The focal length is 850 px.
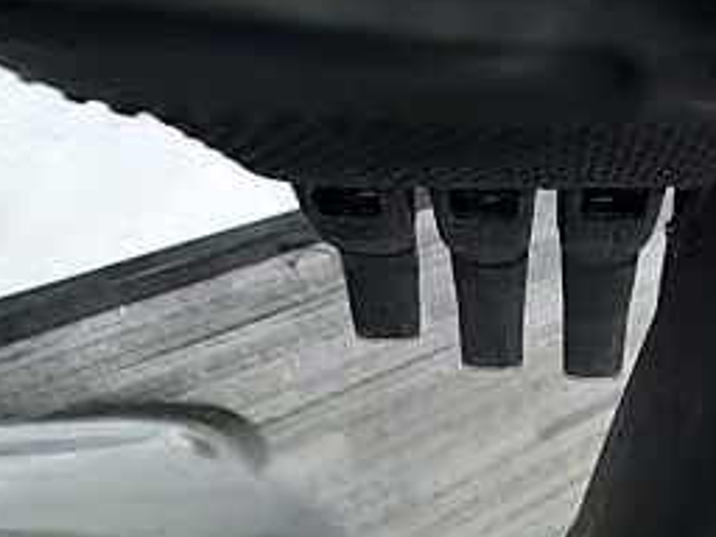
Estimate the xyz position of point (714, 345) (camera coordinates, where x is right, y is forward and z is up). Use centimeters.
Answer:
(2.4, 5.4, -0.5)

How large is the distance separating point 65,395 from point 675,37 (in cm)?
54.9

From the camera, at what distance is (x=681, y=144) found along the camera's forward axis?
65mm

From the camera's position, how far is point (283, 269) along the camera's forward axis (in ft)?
1.960

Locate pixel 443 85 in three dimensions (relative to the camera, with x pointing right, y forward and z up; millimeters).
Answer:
(6, 59, 12)

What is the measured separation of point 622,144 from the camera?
6.6cm

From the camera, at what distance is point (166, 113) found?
0.072 metres

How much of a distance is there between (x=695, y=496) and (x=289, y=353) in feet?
1.784

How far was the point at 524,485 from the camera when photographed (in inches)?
24.31

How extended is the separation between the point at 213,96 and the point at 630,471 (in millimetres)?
42

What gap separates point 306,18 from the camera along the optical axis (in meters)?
0.055

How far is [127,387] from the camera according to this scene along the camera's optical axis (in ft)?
1.856

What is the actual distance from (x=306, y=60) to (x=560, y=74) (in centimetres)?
1.7

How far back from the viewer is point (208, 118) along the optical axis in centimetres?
7.3

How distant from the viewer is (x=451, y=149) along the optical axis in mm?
75

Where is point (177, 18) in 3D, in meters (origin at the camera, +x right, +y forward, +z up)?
(-0.011, 0.058, 0.015)
